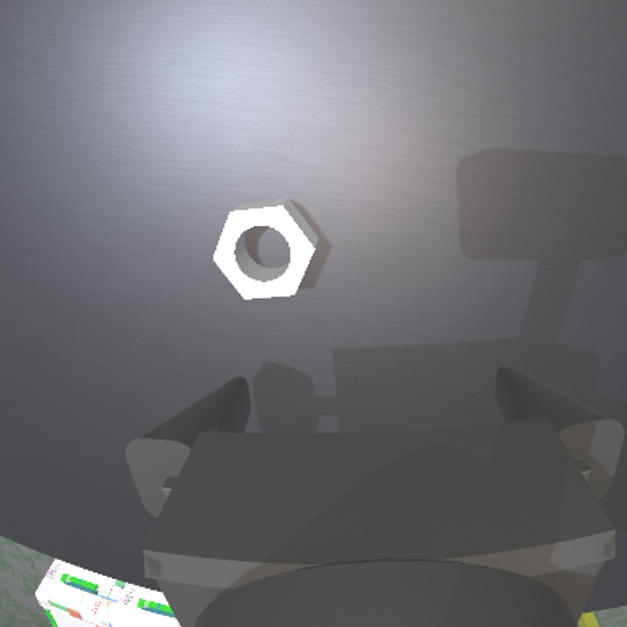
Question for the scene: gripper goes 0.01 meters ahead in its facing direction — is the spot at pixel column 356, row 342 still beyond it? yes
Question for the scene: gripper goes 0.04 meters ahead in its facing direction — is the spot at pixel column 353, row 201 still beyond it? no
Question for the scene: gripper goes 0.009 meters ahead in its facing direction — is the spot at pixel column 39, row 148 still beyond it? yes
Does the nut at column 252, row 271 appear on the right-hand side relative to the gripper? no
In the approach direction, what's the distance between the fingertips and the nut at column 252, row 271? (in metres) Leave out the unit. 0.011
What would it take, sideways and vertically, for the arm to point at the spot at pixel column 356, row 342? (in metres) 0.006 left, then 0.010 up
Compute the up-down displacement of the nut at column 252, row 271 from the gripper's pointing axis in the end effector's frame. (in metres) 0.043 up
